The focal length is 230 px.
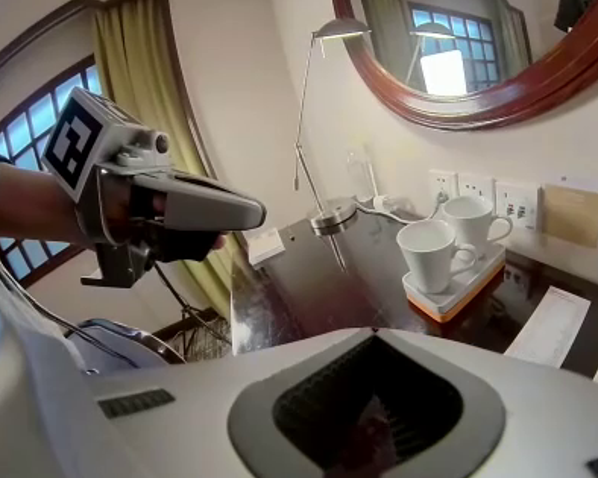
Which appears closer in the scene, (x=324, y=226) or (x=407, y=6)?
(x=407, y=6)

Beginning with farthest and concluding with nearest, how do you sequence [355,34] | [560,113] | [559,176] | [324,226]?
[324,226], [355,34], [559,176], [560,113]

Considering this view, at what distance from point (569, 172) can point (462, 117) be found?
21.0 centimetres

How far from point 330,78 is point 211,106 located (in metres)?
0.749

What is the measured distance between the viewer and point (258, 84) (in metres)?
1.188

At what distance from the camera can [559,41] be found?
9.3 cm

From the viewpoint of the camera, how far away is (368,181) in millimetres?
808

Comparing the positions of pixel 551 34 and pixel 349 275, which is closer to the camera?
pixel 551 34

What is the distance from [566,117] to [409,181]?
447 millimetres

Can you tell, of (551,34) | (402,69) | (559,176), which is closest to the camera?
(551,34)

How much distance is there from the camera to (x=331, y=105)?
86.1 centimetres

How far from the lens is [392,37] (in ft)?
1.238

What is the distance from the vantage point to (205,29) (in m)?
1.033

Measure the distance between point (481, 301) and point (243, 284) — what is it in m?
0.570

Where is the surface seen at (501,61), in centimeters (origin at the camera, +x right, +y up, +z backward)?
(27.9, 26.5, -18.6)

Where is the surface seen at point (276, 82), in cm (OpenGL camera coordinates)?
(-17.9, 89.2, -119.6)

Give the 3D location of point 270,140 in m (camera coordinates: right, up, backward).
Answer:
(-0.186, 0.569, -1.313)

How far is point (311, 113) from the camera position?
1.128 metres

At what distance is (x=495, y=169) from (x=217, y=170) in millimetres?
1339

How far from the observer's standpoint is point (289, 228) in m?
0.891

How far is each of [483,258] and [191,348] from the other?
1.841 meters

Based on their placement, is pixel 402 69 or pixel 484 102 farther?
pixel 402 69

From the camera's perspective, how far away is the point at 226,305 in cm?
167.5
